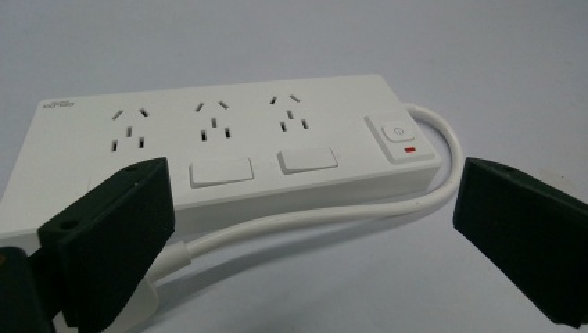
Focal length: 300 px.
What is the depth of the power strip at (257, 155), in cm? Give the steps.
True span: about 21.3 cm
Opposite edges: (12, 175), (429, 142)
Span in the image = sqrt((429 - 12)^2 + (175 - 142)^2) = 418 px
Depth = focal length * true span / span in the image = 300 * 21.3 / 418 = 15.3 cm
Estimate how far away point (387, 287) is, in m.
0.146
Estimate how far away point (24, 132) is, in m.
0.183
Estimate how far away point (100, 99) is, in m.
0.172
